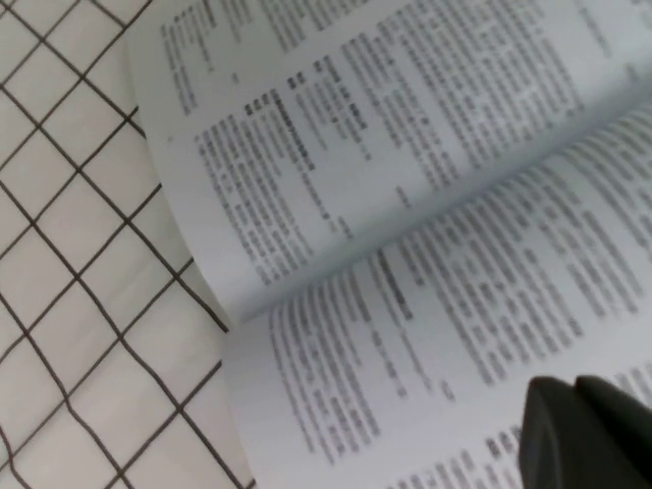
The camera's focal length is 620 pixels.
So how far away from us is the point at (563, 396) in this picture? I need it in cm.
That's 10.5cm.

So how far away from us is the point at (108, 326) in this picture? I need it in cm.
That's 32.3cm.

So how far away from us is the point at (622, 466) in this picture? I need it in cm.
That's 8.5cm.

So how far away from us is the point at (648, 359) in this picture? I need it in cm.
That's 21.8cm.

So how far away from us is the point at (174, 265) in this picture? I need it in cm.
That's 32.1cm.

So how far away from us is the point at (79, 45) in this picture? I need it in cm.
That's 38.3cm.

